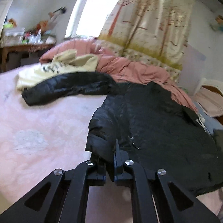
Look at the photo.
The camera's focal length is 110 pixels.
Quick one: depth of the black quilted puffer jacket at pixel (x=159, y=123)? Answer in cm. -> 39.3
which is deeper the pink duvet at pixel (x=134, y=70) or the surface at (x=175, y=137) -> pink duvet at pixel (x=134, y=70)
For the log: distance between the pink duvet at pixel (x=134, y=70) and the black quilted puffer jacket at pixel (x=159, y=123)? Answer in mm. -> 565
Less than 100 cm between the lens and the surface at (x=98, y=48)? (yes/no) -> yes
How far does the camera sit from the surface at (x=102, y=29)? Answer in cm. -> 104.2
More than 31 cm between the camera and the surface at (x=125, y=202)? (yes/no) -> no
